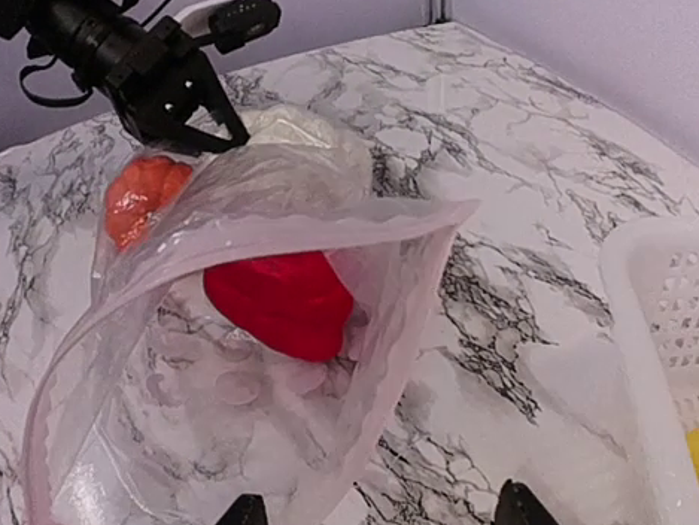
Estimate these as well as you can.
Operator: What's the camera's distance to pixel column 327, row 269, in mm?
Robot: Approximately 261 mm.
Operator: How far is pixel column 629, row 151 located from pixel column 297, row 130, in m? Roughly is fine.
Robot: Approximately 0.33 m.
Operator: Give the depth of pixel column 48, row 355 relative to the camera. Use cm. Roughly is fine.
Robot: Approximately 32 cm.
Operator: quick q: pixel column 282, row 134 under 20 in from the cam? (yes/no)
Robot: Yes.
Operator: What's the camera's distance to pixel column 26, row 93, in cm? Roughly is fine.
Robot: Approximately 56 cm.
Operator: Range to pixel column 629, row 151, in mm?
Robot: Approximately 442 mm.
